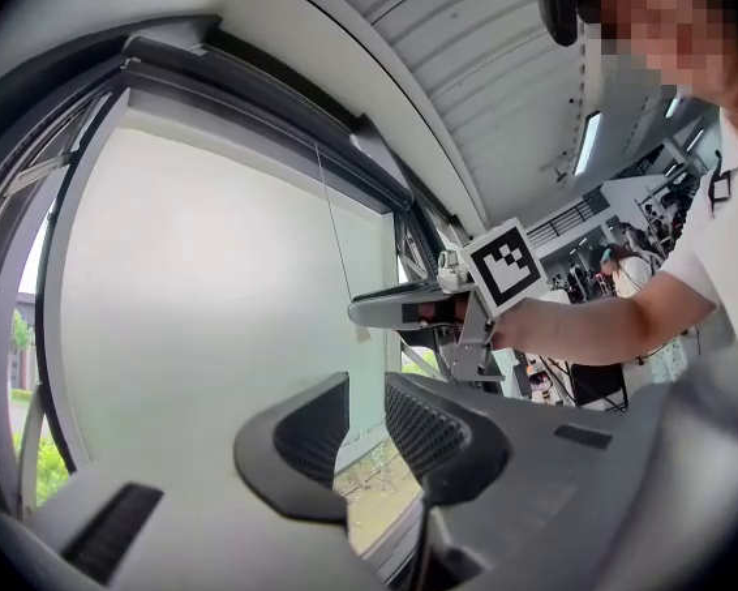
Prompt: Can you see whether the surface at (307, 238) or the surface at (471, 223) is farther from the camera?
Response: The surface at (471, 223) sits farther back.

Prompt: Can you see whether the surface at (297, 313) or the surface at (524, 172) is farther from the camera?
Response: The surface at (524, 172) sits farther back.

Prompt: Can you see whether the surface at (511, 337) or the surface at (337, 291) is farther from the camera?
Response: The surface at (337, 291) sits farther back.

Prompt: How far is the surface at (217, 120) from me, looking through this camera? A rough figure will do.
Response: It's about 23 cm away.

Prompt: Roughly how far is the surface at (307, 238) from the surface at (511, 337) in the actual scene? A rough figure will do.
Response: My estimate is 45 cm.

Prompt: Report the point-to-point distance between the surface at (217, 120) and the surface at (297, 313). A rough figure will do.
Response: Roughly 43 cm in a straight line.

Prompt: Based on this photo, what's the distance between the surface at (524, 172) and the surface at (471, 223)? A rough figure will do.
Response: ~107 cm

